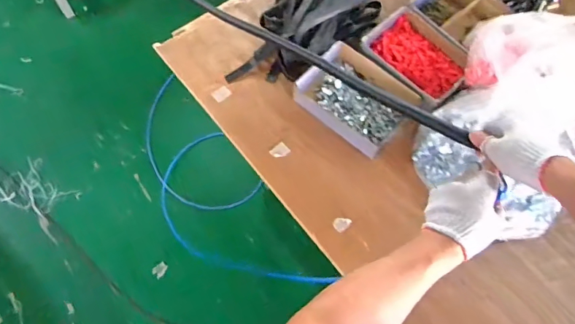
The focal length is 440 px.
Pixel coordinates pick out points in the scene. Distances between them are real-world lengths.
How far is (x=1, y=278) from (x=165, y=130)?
771mm

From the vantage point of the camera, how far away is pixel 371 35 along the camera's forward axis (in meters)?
1.068

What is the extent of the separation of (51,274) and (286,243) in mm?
828

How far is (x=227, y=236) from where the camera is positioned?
1691 millimetres

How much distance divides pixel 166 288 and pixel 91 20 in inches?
48.94

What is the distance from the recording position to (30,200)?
5.362ft

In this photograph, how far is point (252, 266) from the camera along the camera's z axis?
5.268ft

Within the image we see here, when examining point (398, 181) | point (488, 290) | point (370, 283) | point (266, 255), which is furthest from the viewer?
point (266, 255)

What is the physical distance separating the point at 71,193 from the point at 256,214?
71.1cm

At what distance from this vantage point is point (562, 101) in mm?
876

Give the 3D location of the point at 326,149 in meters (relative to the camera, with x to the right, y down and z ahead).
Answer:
(0.088, -0.029, 0.989)

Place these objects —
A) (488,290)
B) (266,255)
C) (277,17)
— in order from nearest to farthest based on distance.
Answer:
1. (488,290)
2. (277,17)
3. (266,255)

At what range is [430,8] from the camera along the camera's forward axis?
1.157 m

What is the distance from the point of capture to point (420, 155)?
3.191 feet

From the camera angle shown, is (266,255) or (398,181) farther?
(266,255)

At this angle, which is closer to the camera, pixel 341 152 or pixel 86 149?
pixel 341 152

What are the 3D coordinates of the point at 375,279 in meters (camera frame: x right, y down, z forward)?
(0.106, 0.142, 0.531)

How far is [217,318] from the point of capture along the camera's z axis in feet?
5.035

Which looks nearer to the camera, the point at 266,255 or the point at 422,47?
the point at 422,47

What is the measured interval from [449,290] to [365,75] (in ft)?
1.649

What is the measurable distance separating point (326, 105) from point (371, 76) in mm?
126

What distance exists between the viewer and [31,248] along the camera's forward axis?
61.52 inches

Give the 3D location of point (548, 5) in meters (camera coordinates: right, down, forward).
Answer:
(0.674, -0.404, 1.134)
